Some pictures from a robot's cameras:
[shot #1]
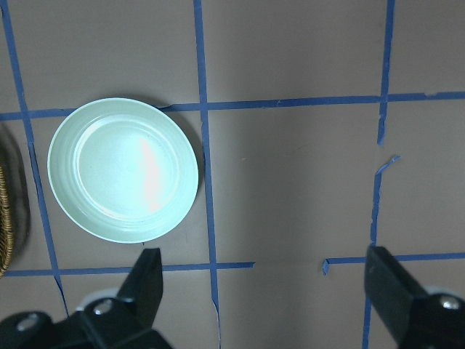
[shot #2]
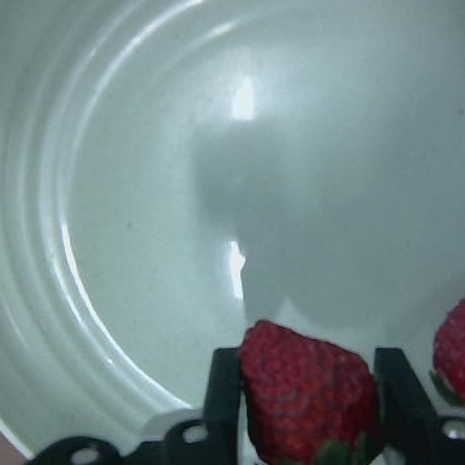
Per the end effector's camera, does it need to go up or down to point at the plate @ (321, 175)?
up
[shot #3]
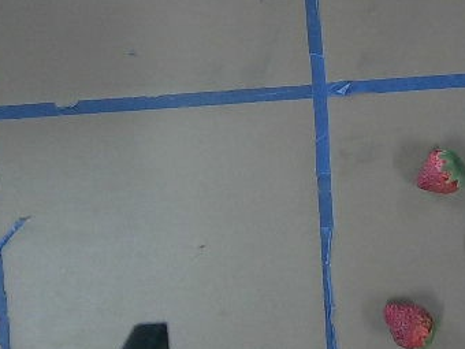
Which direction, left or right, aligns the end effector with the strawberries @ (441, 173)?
right
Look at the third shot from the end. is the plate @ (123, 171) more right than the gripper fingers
no
